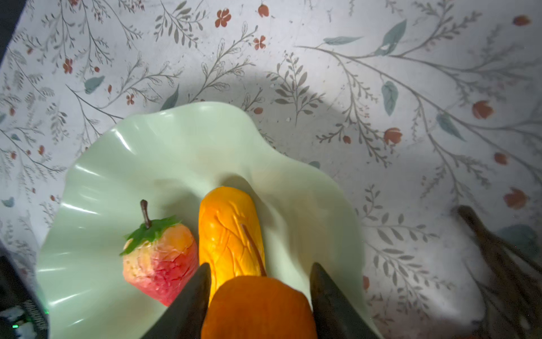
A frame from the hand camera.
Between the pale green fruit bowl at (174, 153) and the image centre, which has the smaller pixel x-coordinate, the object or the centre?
The object.
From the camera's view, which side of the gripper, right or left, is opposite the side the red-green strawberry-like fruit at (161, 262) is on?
Right.
